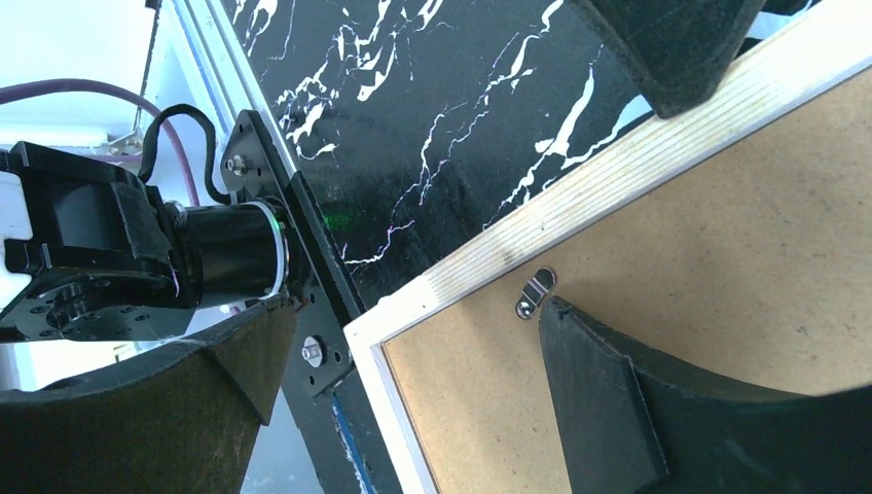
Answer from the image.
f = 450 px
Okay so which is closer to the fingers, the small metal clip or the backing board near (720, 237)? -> the small metal clip
